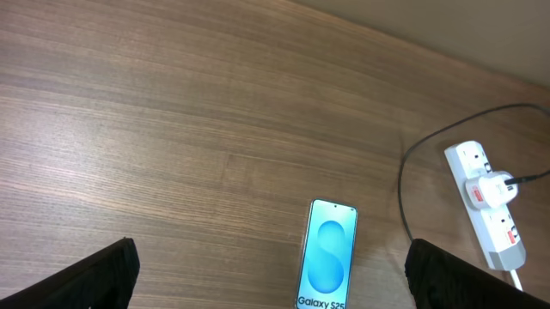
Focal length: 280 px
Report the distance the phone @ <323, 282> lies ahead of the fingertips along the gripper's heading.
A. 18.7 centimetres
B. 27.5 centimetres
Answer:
A.
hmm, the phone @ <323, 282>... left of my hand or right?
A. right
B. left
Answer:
A.
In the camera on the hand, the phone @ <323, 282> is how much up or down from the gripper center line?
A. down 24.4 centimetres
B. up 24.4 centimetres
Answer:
A.
